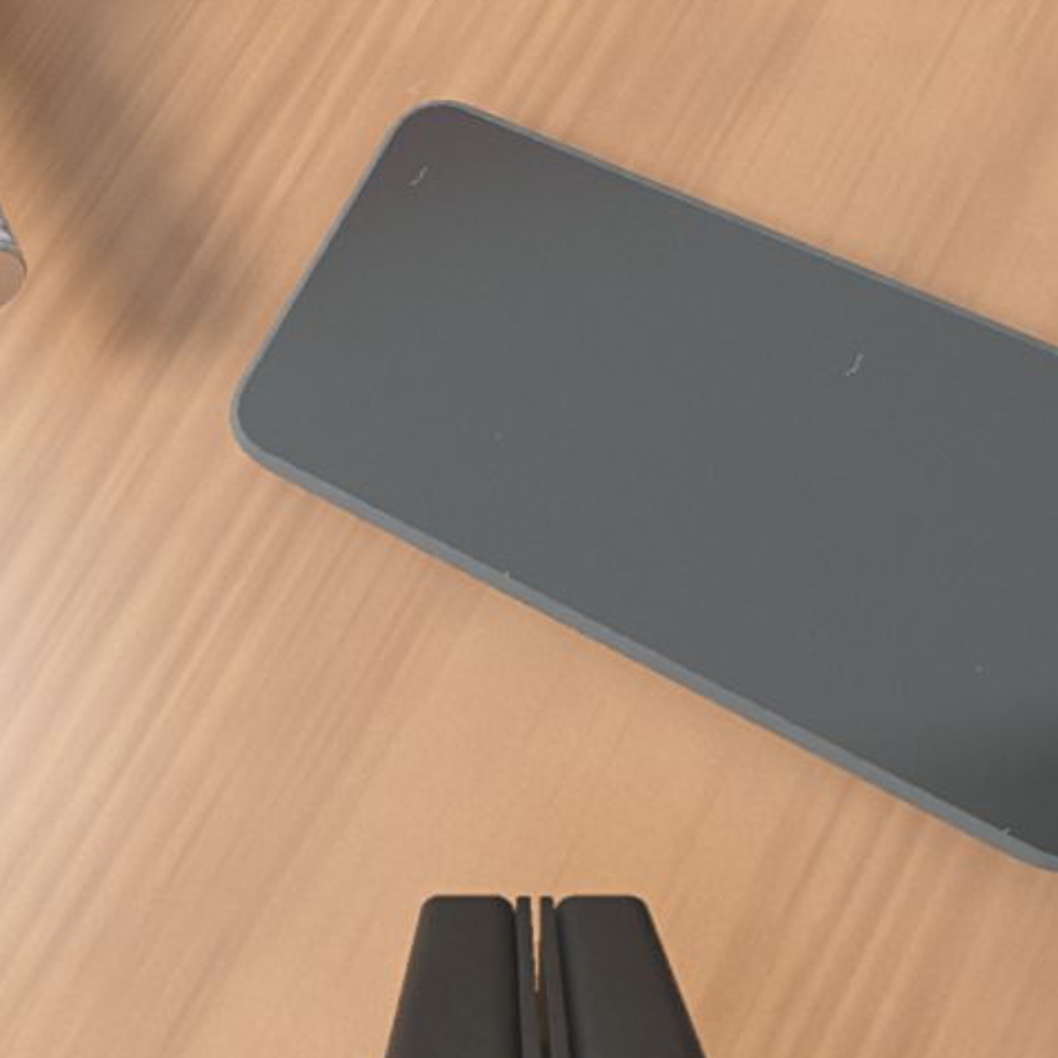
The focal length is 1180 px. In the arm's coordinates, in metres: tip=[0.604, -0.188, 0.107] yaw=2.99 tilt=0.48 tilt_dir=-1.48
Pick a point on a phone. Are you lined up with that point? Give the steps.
Phone: pixel (767, 476)
Where the gripper would land: (571, 917)
Error right in the picture ≈ 0.031 m
Error up in the picture ≈ 0.064 m
Picture right, in the arm's axes = (cos(yaw), sin(yaw)) = (cos(2.99), sin(2.99)) = (-0.989, 0.151)
Picture up, in the arm's axes = (-sin(yaw), cos(yaw)) = (-0.151, -0.989)
Move = error right × picture right + error up × picture up = 0.031 × (-0.989, 0.151) + 0.064 × (-0.151, -0.989) = (-0.040, -0.059) m
Goal = tip + move = (0.604, -0.188) + (-0.040, -0.059) = (0.564, -0.247) m
Length of the move = √((-0.040)² + (-0.059)²) = 0.071 m
Lined up (within 0.02 m)? 0.071 ≥ 0.02, so no
